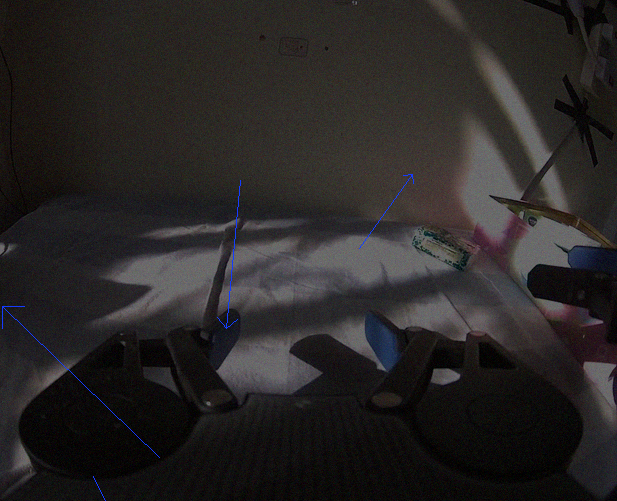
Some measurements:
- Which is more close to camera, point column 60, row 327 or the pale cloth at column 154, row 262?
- point column 60, row 327
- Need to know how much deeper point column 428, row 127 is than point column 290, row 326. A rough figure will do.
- 123 mm
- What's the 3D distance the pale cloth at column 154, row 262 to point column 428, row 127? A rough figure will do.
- 356 mm
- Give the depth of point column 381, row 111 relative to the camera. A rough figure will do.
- 318 mm
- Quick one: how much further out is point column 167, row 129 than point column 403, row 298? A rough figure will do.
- 89 mm
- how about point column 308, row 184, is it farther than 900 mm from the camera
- nope
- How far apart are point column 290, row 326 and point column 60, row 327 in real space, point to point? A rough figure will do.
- 186 mm
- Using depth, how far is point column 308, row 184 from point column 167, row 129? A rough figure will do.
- 205 mm
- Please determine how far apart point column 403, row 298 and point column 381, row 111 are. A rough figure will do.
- 227 mm
